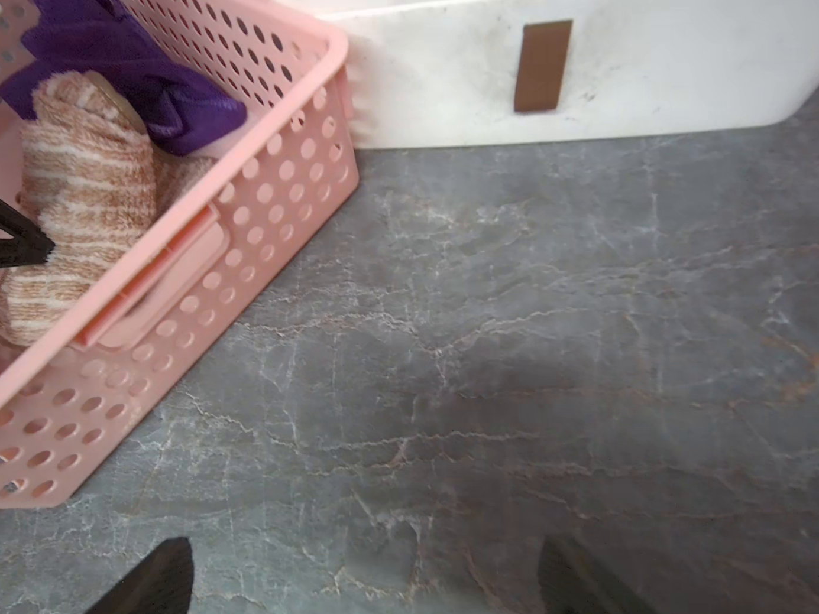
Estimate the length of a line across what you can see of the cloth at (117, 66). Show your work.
Real size ≈ 14.8 cm
Opposite edges: (23, 44), (220, 90)
Size in the image = √((220 − 23)² + (90 − 44)²) = 202 px
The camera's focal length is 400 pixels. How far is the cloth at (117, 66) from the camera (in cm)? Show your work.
Distance from the camera = focal length × real size ÷ size in the image = 400 × 14.8 ÷ 202 = 29.3 cm
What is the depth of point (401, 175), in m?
0.246
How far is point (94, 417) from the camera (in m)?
0.195
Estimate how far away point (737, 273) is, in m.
0.183
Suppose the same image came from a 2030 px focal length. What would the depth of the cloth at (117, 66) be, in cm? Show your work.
Distance from the camera = focal length × real size ÷ size in the image = 2030 × 14.8 ÷ 202 = 148.7 cm
